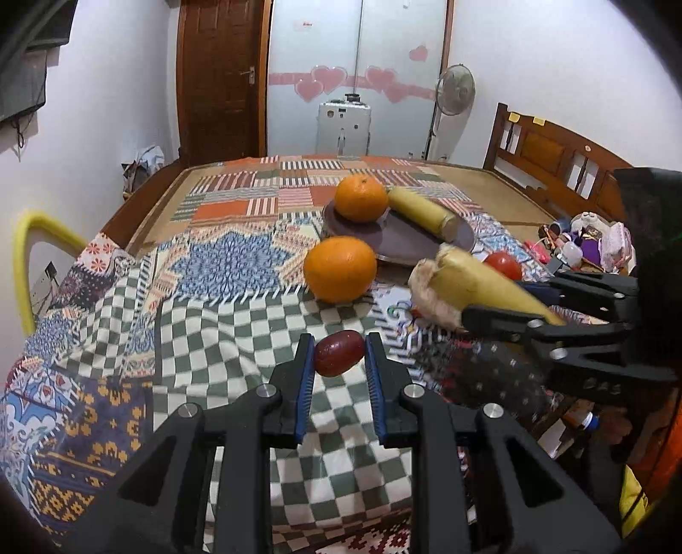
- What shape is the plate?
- Round
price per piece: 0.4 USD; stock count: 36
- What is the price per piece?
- 0.4 USD
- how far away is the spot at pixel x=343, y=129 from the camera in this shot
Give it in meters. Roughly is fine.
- about 1.6 m
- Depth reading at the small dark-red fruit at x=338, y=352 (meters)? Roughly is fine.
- about 0.1 m
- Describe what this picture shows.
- A black gripper holds a small dark red oval item above a patterned cloth, with oranges, a plate and another gripper holding a yellowish item nearby, in a room with a wooden door.
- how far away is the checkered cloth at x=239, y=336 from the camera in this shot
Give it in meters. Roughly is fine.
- about 0.2 m
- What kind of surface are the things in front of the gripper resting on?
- They are on a colourful patchwork-style cloth with many patterns.
